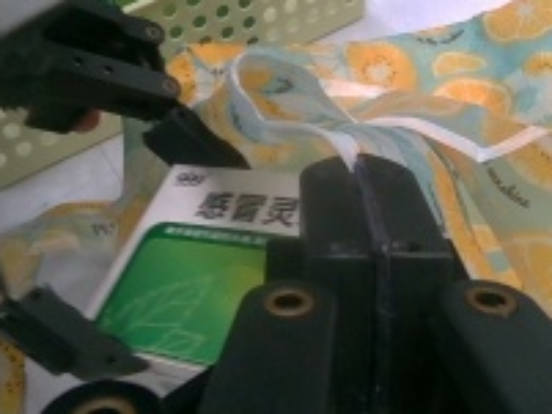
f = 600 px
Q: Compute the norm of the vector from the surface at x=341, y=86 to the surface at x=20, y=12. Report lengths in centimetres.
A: 24.1
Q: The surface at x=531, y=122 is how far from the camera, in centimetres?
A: 30.9
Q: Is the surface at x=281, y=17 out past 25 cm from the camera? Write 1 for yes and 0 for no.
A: 1
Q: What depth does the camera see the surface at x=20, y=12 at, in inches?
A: 5.0
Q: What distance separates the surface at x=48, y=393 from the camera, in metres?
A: 0.276
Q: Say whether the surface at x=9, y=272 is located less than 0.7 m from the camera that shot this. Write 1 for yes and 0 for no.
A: 1
